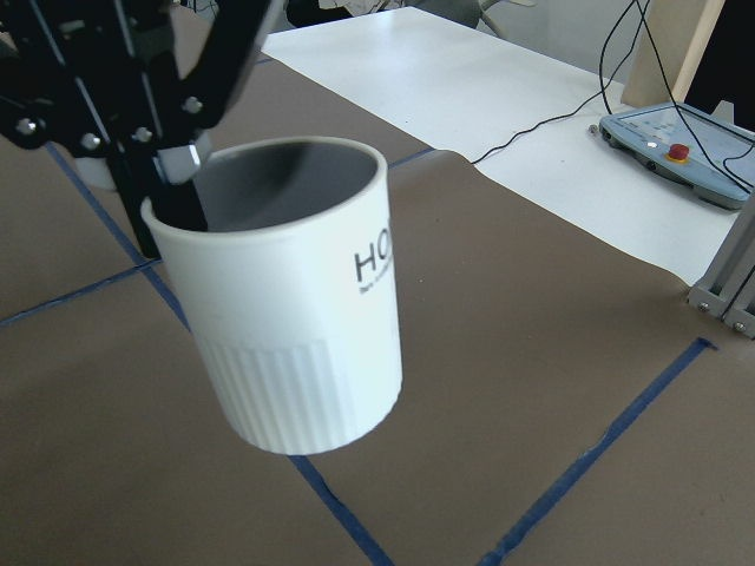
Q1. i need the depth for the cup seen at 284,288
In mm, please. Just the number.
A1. 178

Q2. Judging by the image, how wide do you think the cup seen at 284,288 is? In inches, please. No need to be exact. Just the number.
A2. 3

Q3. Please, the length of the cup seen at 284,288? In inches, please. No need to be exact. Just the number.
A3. 5

